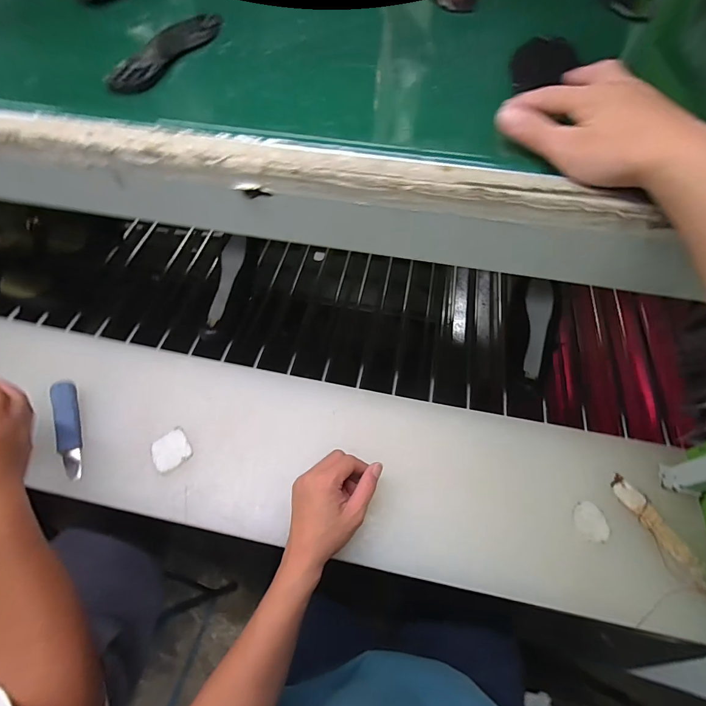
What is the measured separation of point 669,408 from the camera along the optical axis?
1.897ft

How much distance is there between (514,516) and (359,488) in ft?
0.75

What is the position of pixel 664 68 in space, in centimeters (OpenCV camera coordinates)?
(62.4, -56.6, 75.1)

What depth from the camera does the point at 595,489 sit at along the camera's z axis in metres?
0.47

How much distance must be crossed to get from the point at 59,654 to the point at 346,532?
28.8 centimetres

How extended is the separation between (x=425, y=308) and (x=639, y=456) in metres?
0.59

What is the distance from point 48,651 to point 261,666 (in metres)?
0.19

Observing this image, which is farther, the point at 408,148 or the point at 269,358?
the point at 269,358

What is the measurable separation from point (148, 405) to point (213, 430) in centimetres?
10.4

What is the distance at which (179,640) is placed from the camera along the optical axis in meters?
0.97

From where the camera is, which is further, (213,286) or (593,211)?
(213,286)

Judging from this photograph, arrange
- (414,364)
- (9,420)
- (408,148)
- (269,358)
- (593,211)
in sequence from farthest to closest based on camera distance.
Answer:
(414,364), (269,358), (9,420), (408,148), (593,211)

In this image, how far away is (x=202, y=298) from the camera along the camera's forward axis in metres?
0.68

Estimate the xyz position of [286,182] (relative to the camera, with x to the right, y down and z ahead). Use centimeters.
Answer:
(-6.1, -15.5, 33.7)

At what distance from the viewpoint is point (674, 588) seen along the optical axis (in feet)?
1.36

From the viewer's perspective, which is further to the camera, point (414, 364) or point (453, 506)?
point (414, 364)

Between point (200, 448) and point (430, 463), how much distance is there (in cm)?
33.7

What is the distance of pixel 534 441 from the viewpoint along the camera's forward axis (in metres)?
0.52

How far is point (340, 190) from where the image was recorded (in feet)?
1.09

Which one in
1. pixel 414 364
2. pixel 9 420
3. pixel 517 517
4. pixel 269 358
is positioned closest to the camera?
pixel 9 420

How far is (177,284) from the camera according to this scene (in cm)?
69.7

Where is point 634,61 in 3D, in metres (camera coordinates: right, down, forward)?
(0.618, -0.637, 0.825)

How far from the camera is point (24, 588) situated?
32.1 cm
